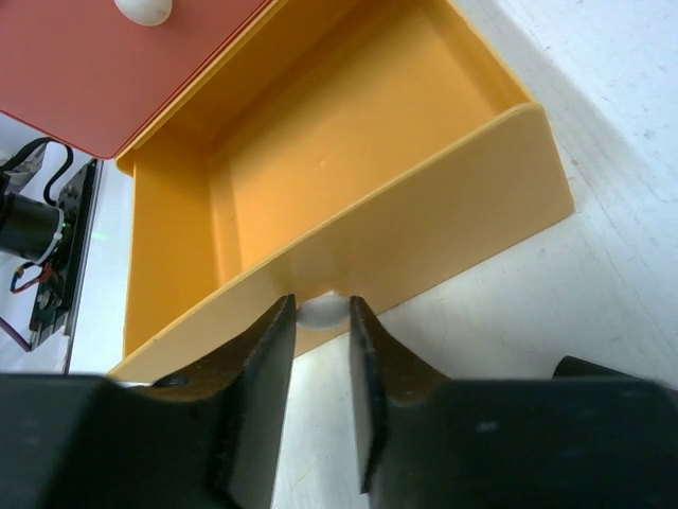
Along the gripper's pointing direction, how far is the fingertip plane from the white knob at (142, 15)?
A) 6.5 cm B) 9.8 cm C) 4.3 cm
B) 9.8 cm
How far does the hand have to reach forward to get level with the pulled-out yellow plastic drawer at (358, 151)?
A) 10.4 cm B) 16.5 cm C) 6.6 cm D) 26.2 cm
A) 10.4 cm
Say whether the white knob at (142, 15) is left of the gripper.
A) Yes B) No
A) Yes
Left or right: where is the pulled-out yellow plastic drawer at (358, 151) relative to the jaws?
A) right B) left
A) right
